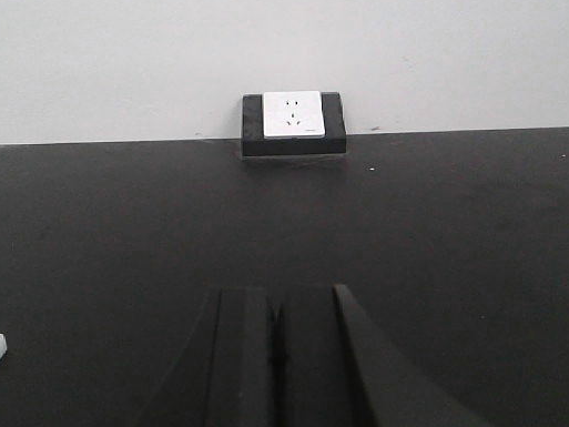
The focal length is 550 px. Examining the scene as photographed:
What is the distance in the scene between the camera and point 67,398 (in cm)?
34.4

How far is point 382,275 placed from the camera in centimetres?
45.2

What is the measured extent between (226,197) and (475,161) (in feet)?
0.995

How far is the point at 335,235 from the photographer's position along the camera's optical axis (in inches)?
20.13

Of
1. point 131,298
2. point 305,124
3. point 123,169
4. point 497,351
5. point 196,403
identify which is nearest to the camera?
point 196,403

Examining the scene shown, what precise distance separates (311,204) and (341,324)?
0.472m

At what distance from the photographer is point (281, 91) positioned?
76.0cm

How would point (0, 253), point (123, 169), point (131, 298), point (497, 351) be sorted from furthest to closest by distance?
point (123, 169) → point (0, 253) → point (131, 298) → point (497, 351)

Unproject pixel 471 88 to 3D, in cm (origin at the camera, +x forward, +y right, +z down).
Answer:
(82.1, 28.1, -18.9)

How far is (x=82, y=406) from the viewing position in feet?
1.110

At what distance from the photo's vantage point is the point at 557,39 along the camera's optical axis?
2.590ft

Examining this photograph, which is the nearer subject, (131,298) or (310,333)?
(310,333)

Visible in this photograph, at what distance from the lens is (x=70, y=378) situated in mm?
359

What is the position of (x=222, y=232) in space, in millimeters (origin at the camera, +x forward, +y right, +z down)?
(526, -59, 18)

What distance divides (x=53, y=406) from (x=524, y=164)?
1.809ft

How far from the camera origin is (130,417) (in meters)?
0.330

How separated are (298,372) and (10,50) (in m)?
0.834

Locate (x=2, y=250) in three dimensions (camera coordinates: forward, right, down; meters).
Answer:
(0.512, -0.262, 0.034)

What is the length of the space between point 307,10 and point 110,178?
0.359m

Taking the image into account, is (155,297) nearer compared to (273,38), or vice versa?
(155,297)

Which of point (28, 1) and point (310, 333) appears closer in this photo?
point (310, 333)

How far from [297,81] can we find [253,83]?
0.218ft

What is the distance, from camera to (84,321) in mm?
413
